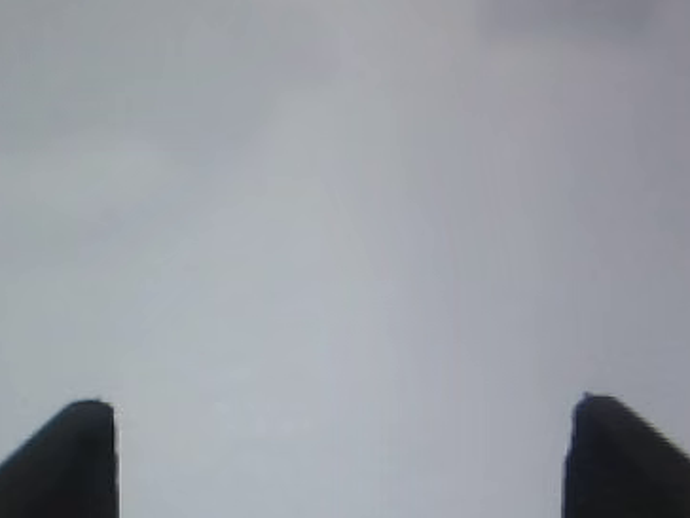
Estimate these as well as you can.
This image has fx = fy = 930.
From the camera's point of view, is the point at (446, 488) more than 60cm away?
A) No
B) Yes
A
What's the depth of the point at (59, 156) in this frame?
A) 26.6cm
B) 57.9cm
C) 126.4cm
A
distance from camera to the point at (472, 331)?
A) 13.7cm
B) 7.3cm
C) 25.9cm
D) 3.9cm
C
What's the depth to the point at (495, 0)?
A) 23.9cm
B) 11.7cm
A
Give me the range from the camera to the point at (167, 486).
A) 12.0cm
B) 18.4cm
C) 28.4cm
C
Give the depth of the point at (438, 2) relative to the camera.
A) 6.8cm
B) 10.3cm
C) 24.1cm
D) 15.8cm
C
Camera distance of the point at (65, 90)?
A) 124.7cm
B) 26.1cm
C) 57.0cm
B
